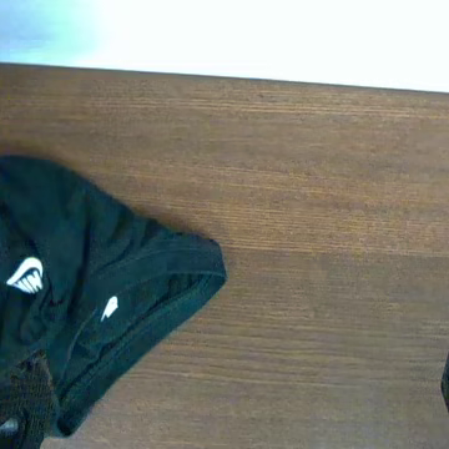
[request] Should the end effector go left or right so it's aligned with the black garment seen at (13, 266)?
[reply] left
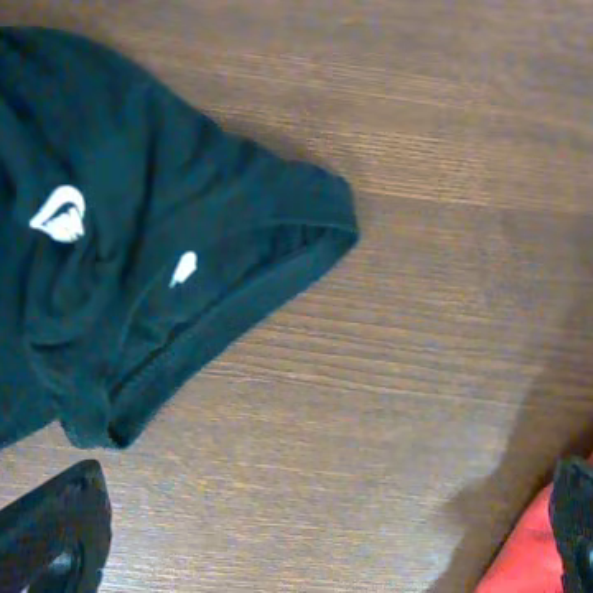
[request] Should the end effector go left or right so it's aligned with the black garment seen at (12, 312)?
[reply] left
